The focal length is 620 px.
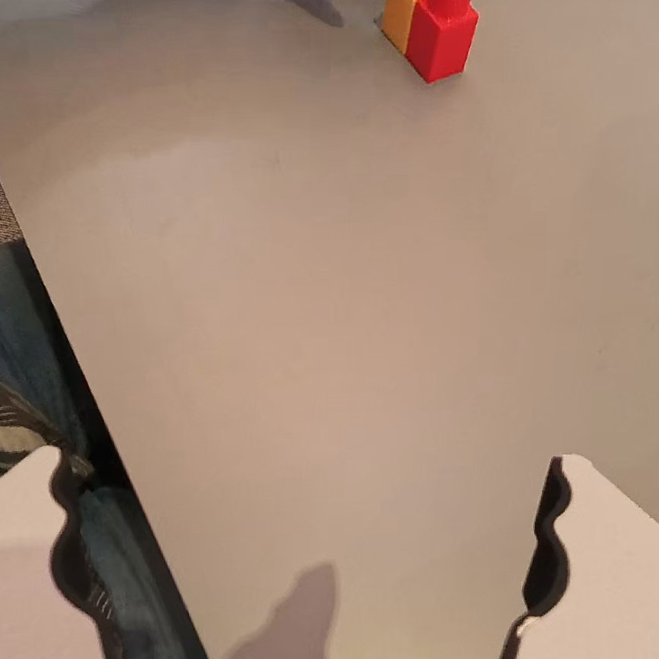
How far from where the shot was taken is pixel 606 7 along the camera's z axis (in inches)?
22.29

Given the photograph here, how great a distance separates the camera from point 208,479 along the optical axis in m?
0.318

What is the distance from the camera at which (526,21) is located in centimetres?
54.9

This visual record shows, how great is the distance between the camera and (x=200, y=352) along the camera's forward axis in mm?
363

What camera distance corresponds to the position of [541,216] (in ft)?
1.446

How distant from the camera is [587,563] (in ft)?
0.285

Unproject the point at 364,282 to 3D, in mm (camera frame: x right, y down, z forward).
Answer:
(21, -19, 400)

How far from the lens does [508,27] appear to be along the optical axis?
1.784 feet

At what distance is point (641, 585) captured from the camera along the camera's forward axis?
8.2 centimetres

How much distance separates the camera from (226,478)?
12.55 inches
